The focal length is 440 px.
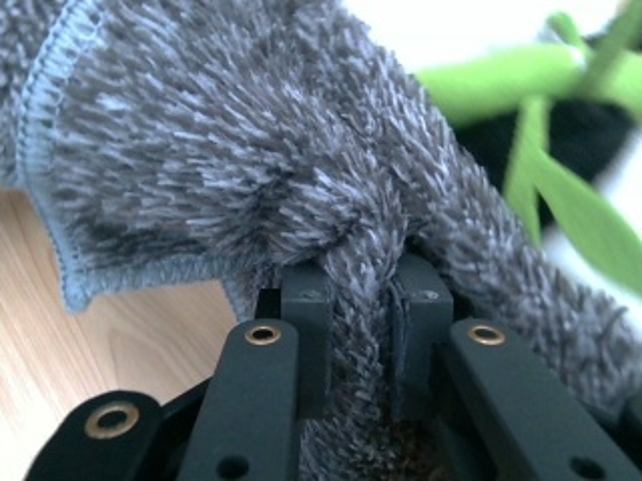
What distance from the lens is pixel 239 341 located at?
0.226 feet

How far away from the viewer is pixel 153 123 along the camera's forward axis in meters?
0.082

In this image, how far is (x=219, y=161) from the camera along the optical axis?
0.271 ft

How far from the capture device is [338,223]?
0.084m

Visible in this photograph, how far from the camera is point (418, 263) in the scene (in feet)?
0.290

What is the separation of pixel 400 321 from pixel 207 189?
0.044 m

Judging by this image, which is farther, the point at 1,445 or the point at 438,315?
the point at 1,445

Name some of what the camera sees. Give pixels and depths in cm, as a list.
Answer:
- shaggy grey cloth [239, 151]: 8.2 cm

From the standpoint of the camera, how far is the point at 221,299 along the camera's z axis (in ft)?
0.625

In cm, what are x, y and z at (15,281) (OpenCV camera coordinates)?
(-14.6, 2.0, 20.3)

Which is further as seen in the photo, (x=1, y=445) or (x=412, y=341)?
(x=1, y=445)

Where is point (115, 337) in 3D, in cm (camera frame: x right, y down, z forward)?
(-8.9, 4.2, 18.7)

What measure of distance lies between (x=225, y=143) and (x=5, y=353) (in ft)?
0.572

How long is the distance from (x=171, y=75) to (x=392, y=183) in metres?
0.047

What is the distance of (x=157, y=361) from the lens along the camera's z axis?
18.0 cm

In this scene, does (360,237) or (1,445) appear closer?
(360,237)

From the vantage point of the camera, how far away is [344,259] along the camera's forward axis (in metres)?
0.084
